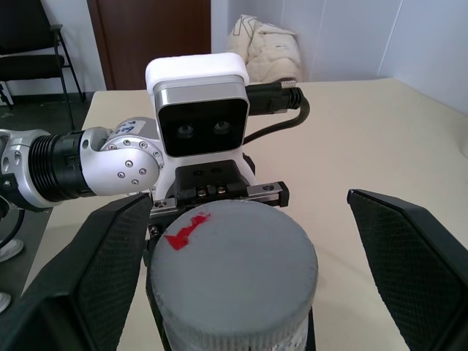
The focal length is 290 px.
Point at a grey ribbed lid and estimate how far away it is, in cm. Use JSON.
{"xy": [235, 290], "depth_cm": 7.1}
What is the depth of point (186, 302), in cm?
7.0
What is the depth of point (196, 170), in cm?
16.3
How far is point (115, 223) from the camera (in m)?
0.07
